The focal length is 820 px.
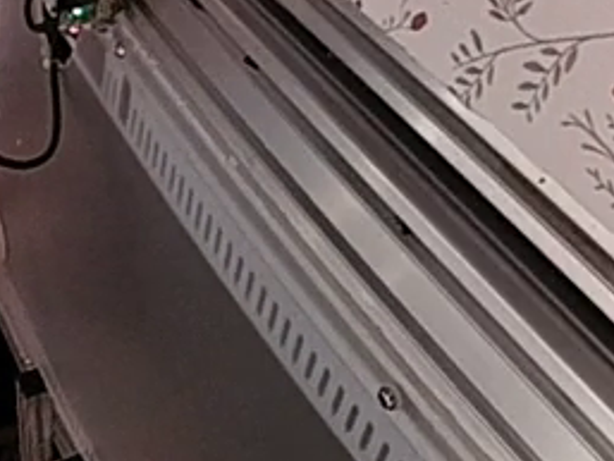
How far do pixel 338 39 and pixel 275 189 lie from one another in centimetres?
7.9

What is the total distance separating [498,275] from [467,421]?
5.9cm

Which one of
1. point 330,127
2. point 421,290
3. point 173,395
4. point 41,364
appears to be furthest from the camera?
point 41,364

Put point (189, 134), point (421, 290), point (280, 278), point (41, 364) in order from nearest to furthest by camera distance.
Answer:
point (421, 290) → point (280, 278) → point (189, 134) → point (41, 364)

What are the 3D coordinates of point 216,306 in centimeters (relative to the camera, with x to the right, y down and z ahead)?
(-4.9, 4.1, 44.0)

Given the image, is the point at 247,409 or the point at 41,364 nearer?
the point at 247,409

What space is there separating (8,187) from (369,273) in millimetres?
546

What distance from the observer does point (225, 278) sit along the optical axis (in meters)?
0.425

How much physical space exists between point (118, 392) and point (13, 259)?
274mm

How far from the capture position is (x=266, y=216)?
374mm

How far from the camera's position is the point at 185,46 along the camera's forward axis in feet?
1.384

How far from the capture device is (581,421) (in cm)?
25.3

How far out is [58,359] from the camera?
0.739 meters

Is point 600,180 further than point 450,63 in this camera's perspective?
No

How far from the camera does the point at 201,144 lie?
41.6 cm

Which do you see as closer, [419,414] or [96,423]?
[419,414]

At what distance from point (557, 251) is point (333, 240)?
0.108 metres

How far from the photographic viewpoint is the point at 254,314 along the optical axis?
40.6 cm

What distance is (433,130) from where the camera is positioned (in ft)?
1.005

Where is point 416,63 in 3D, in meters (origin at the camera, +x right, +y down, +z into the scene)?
(0.039, -0.061, 0.289)

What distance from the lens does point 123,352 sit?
1.902 feet

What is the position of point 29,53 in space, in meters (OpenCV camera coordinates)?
(-0.233, -0.145, 0.644)

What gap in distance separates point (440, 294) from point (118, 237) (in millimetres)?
301
